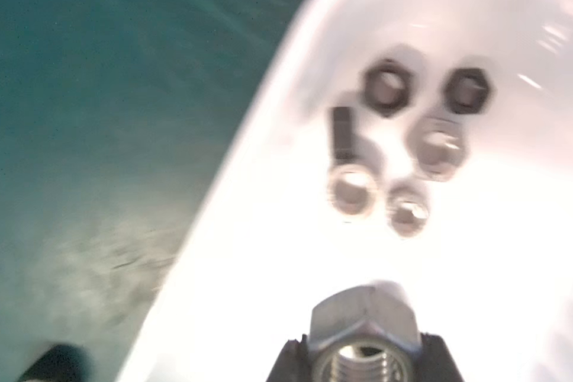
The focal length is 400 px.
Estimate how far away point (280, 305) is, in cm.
17.6
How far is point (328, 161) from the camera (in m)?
0.170
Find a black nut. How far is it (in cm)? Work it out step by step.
Location: (466, 86)
Edges: (443, 92), (491, 89)
Span in pixels = sqrt((491 - 443)^2 + (92 - 89)^2) = 48 px
Actual span ≈ 2.0 cm
Depth = focal length * actual span / span in pixels = 400 * 2.0 / 48 = 16.7 cm
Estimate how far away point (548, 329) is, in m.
0.180
